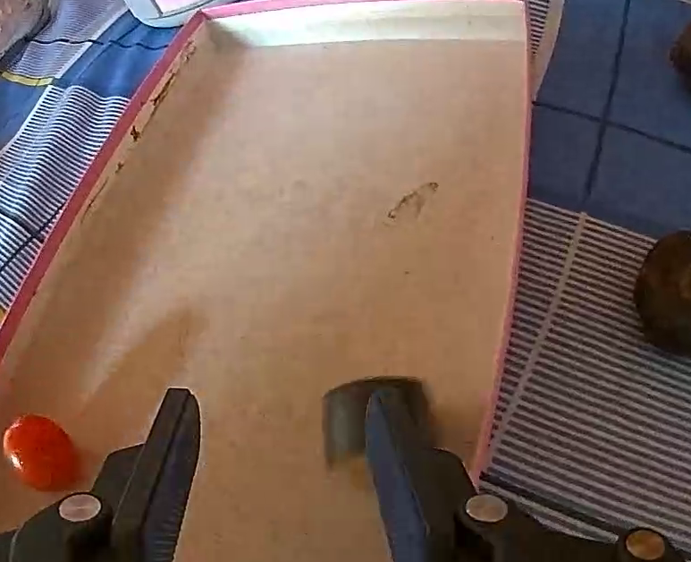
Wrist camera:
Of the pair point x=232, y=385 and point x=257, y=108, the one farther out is point x=257, y=108.
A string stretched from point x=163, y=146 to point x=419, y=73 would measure 5 inches.
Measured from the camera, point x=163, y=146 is 10 inches away.
